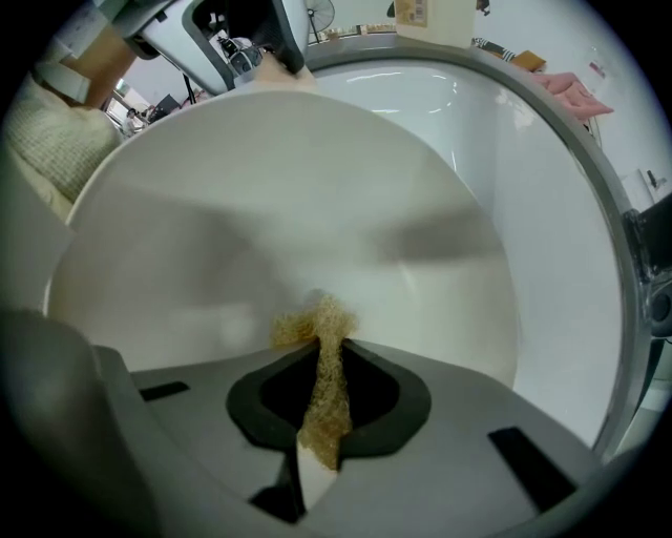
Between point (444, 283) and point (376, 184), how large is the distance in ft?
0.408

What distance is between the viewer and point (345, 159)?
4.74 inches

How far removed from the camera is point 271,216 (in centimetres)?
13.1

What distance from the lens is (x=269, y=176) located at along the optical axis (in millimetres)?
115

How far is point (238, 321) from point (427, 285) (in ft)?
0.623

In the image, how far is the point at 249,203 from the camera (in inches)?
4.75

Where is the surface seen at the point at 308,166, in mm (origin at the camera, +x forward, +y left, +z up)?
(118, 23, 80)

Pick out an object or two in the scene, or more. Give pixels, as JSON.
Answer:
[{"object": "yellow-brown mesh scrubber", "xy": [324, 352]}]

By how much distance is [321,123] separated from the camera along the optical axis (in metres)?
0.096

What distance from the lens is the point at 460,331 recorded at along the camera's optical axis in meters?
0.125

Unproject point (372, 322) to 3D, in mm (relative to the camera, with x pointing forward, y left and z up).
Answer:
(148, -36, -58)

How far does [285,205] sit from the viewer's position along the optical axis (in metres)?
0.131

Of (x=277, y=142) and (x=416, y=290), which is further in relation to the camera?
(x=416, y=290)

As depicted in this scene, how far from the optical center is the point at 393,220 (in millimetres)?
157

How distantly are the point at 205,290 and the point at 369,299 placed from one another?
0.505 ft

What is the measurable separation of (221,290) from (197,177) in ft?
0.316

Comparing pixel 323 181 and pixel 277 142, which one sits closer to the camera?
pixel 277 142
